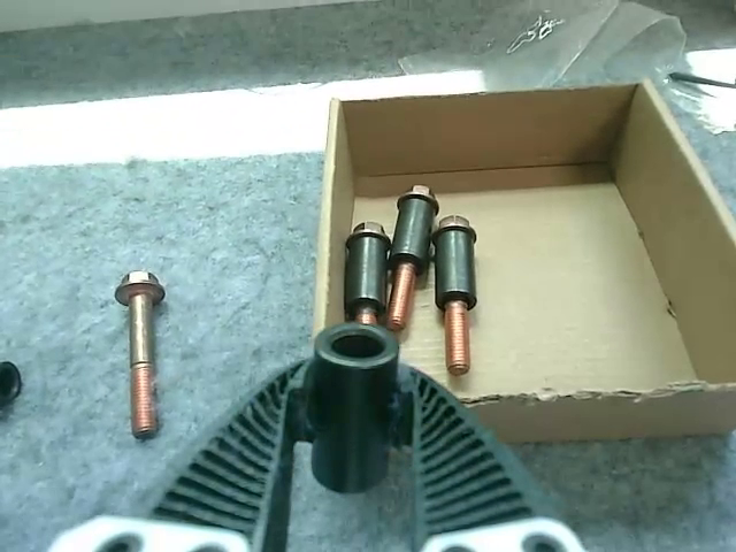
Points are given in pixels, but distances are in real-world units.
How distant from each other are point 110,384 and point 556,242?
21.2 centimetres

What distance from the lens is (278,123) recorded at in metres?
0.324

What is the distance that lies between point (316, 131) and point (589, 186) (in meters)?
0.161

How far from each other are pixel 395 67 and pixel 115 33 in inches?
8.84

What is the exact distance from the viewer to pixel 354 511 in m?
0.187

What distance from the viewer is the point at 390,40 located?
377 millimetres

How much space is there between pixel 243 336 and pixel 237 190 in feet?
0.315

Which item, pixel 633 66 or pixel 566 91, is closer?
pixel 566 91

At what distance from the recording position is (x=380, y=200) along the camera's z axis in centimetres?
27.7

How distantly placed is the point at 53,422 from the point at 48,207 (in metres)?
0.134

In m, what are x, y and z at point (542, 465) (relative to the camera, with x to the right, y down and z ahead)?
(0.060, 0.070, 0.193)

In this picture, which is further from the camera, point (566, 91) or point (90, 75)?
point (90, 75)

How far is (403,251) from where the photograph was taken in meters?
0.234

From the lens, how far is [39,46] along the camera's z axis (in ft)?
1.306

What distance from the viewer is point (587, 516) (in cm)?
18.2

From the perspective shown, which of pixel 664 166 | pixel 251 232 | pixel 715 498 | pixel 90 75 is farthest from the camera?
pixel 90 75

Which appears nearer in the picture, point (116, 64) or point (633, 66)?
point (633, 66)

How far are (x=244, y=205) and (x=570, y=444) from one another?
198 mm

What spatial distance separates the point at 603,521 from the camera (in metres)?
0.181

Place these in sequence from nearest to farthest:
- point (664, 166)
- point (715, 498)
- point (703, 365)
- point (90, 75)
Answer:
point (715, 498) → point (703, 365) → point (664, 166) → point (90, 75)

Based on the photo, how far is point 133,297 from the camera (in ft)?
0.767

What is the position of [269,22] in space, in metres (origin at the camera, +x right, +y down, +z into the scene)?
(-0.086, -0.196, 0.401)

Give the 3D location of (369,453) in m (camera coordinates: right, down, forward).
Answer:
(-0.003, 0.039, 0.114)
